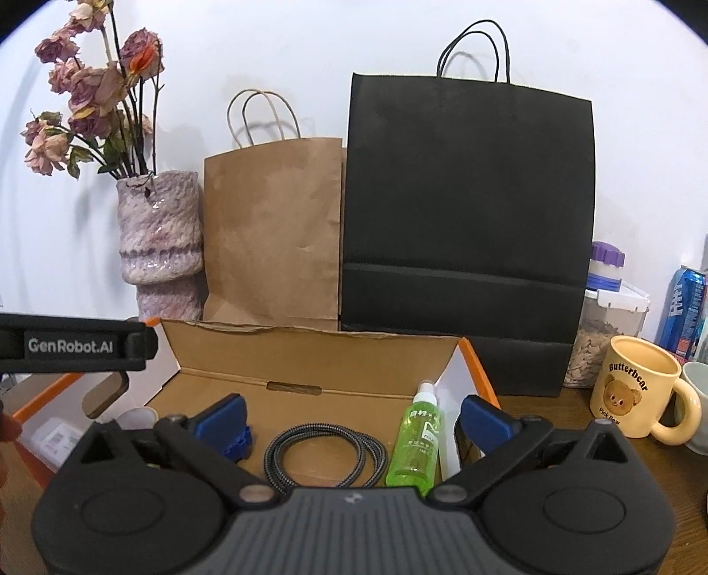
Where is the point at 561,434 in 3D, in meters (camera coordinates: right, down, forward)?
(0.060, 0.034, 0.079)

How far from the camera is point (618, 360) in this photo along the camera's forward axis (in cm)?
24.3

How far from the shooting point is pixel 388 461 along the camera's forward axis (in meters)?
0.241

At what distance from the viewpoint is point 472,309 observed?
0.309 m

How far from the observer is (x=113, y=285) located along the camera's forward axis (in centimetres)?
54.9

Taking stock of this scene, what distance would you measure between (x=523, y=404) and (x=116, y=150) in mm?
604

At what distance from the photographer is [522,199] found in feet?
0.870

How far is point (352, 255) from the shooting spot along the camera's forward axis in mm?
318

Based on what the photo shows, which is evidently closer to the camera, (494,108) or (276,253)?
(494,108)

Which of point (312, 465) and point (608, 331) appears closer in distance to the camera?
point (312, 465)

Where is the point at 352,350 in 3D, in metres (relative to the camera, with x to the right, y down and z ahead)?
(-0.004, 0.029, 0.311)

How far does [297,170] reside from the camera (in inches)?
13.79

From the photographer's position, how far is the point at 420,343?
29.9 cm

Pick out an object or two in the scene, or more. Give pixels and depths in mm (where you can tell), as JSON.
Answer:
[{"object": "green spray bottle", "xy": [413, 447], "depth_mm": 218}, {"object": "tabletop", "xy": [568, 410], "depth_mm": 290}, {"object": "coiled braided cable", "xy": [325, 455]}, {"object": "open cardboard box", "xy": [309, 367], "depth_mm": 324}]

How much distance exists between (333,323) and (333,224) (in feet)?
0.378

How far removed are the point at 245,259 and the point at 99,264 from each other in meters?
0.442

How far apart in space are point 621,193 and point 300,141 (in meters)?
0.439
